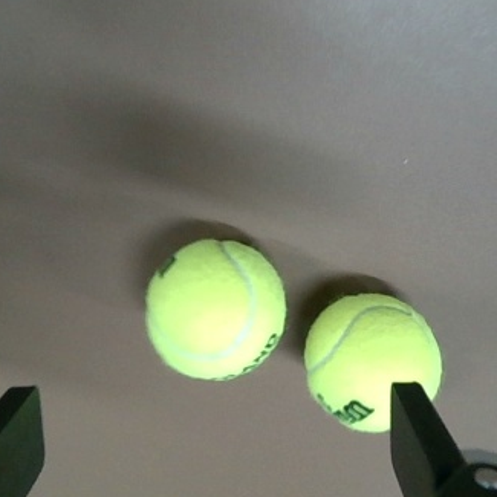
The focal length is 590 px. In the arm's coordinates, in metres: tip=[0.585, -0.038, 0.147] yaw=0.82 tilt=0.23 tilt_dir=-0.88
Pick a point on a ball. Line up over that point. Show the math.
Ball: at (216, 297)
Where the gripper would land: (239, 205)
Error right in the picture ≈ -0.008 m
Error up in the picture ≈ -0.020 m
Picture right, in the arm's axes = (cos(yaw), sin(yaw)) = (cos(0.82), sin(0.82)) = (0.682, 0.731)
Picture up, in the arm's axes = (-sin(yaw), cos(yaw)) = (-0.731, 0.682)
Move = error right × picture right + error up × picture up = -0.008 × (0.682, 0.731) + (-0.020) × (-0.731, 0.682) = (0.009, -0.019) m
Goal = tip + move = (0.585, -0.038) + (0.009, -0.019) = (0.594, -0.057) m
Distance to move = √(0.009² + (-0.019)²) = 0.021 m
Lined up to begin with (within 0.02 m)? 0.021 ≥ 0.02, so no
